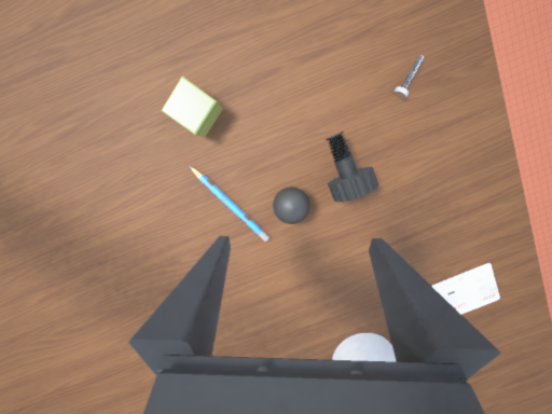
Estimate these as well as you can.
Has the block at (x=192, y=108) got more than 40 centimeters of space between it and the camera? nope
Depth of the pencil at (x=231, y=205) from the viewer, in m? The camera is 0.277 meters from the pencil at (x=231, y=205).
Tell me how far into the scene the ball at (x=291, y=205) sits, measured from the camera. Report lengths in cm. The depth is 24.6 centimeters.
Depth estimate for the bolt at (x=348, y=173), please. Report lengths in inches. Around 9.7 inches.
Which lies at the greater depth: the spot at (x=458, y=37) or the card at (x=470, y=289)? That's the card at (x=470, y=289).
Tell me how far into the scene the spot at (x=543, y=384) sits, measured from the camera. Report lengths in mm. Looks like 346 millimeters.
